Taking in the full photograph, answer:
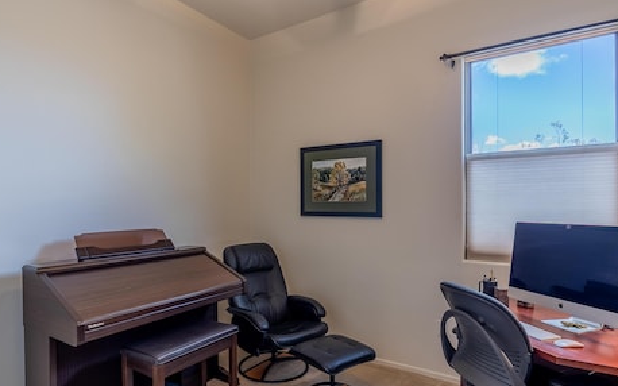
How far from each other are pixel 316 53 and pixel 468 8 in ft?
4.25

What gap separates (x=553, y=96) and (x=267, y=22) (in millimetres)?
2459

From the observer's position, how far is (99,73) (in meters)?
2.57

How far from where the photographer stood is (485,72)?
298 cm

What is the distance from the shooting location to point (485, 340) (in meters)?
1.76

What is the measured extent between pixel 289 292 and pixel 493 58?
103 inches

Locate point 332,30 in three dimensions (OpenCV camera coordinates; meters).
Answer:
(0.20, -1.46, 3.54)

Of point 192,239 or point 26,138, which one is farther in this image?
point 192,239

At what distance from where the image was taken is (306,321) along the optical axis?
305cm

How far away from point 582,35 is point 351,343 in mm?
2547

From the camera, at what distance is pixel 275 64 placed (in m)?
3.89

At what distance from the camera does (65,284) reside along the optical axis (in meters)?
1.82

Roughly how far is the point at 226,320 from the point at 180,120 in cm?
195

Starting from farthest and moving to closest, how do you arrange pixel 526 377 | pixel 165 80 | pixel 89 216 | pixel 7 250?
1. pixel 165 80
2. pixel 89 216
3. pixel 7 250
4. pixel 526 377

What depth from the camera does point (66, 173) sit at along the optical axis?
232 cm

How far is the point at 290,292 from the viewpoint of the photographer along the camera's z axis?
3690 millimetres

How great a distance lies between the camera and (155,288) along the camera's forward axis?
2081 millimetres

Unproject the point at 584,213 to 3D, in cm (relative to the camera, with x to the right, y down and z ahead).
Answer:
(179, 15, 256)

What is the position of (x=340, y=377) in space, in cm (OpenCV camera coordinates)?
(25, 150, 293)

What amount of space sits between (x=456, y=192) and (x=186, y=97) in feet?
7.77

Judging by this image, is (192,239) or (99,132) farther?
(192,239)

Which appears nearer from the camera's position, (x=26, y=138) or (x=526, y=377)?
(x=526, y=377)

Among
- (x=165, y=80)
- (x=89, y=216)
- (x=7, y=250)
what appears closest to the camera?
(x=7, y=250)
